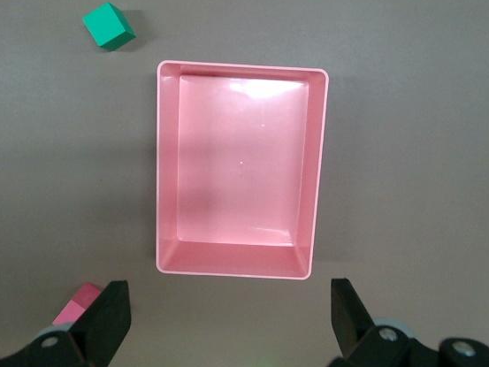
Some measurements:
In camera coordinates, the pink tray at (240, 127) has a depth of 597 millimetres.
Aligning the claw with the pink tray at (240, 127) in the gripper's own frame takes 8 millimetres left and 64 millimetres up.
